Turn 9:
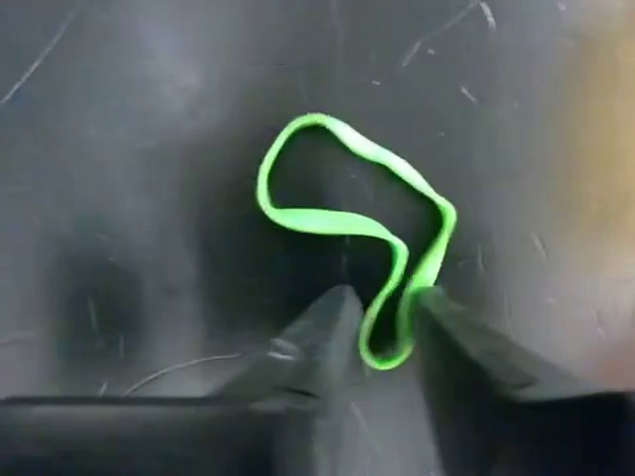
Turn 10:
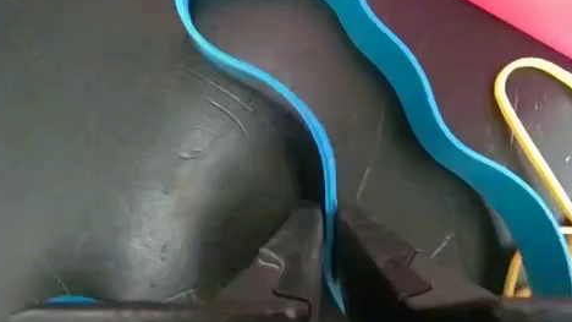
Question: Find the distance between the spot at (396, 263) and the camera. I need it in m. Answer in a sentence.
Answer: The range from the camera to the spot at (396, 263) is 0.070 metres.

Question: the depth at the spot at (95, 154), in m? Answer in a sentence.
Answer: The distance from the camera to the spot at (95, 154) is 0.113 metres.

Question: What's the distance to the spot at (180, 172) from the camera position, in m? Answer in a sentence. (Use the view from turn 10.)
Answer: The distance between the lens and the spot at (180, 172) is 0.115 metres.

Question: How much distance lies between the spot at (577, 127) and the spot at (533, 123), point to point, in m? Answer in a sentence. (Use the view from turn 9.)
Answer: The actual distance between the spot at (577, 127) and the spot at (533, 123) is close to 0.013 metres.

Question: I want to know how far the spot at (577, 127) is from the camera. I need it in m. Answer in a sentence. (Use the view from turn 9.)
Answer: The scene depth at the spot at (577, 127) is 0.112 metres.

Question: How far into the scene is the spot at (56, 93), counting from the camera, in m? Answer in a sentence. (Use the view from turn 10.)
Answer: From the lens, the spot at (56, 93) is about 0.114 metres away.

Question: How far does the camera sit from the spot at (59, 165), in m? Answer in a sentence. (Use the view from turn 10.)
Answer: The estimated depth of the spot at (59, 165) from the camera is 0.111 metres.

